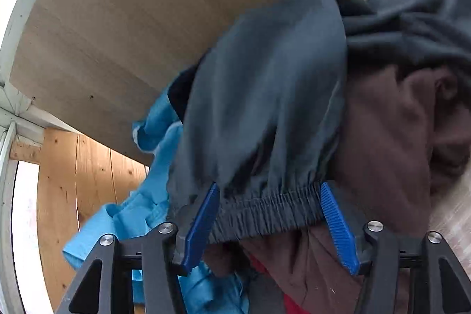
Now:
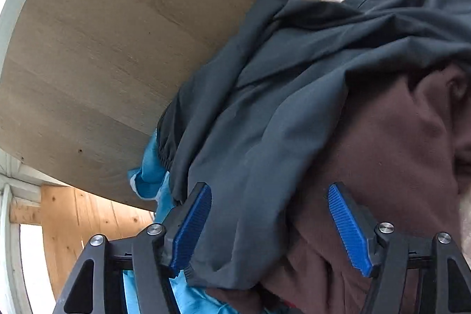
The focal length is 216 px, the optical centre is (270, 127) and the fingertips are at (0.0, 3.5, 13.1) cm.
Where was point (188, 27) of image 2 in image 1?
out of view
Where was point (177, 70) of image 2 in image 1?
[193, 35]
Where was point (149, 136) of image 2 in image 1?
[159, 92]
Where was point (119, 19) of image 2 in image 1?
out of view
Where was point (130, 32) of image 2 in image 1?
out of view
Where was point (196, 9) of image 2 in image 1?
out of view
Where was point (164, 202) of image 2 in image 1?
[162, 156]
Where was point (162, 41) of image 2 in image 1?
[184, 7]
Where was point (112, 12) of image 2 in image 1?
out of view
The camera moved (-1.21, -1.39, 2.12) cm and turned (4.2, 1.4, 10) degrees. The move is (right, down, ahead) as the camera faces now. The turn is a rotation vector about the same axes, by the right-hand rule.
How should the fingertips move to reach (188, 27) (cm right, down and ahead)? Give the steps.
In image 1: out of view, so can't triangulate
Estimated depth ≈ 25.2 cm
Right of the camera ≈ -11.0 cm
Down from the camera ≈ -13.3 cm
From the fingertips = (right, down, depth) - fingertips = (-11.0, -13.3, 25.2) - (0.0, 3.5, 13.1) = (-11.0, -16.8, 12.1) cm
Would closing now pinch that exact spot? no
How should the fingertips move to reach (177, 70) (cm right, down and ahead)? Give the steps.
In image 1: (193, 35)
Lens distortion: too large to triangulate
Estimated depth ≈ 27.5 cm
Right of the camera ≈ -13.0 cm
Down from the camera ≈ -8.0 cm
From the fingertips = (right, down, depth) - fingertips = (-13.0, -8.0, 27.5) - (0.0, 3.5, 13.1) = (-13.0, -11.5, 14.4) cm
Would closing now pinch that exact spot? no
